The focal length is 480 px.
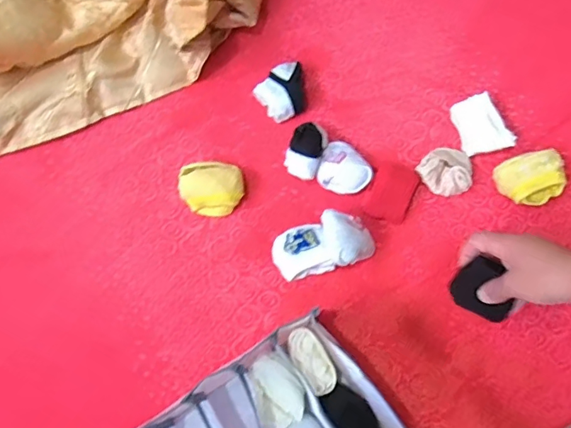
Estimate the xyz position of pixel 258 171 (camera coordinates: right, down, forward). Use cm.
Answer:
(-3.6, -5.7, 65.1)

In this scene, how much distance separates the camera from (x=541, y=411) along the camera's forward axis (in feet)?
1.759

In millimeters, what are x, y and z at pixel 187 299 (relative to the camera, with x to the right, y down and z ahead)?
(-121, 106, 601)

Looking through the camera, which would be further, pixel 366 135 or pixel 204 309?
pixel 366 135

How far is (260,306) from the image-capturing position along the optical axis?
59.6 centimetres

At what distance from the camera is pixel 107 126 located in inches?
26.40

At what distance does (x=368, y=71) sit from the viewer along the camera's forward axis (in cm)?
68.4

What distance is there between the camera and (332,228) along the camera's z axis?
1.856 ft

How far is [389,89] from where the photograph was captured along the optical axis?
675 mm

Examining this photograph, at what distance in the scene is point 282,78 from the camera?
2.126 ft

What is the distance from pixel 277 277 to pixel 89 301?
0.238 m

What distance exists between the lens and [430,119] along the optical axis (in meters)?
0.667

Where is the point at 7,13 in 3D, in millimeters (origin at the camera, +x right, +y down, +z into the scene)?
(-345, -249, 603)

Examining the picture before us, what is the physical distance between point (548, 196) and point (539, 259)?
19.3 centimetres

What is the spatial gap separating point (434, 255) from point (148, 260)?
1.183 feet

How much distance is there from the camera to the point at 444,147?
0.642m

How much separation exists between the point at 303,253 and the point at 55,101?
1.312 feet

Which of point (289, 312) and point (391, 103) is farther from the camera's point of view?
point (391, 103)

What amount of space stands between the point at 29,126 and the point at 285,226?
1.227 feet

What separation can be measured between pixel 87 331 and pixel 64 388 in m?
0.070

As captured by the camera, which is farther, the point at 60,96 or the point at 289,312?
the point at 60,96
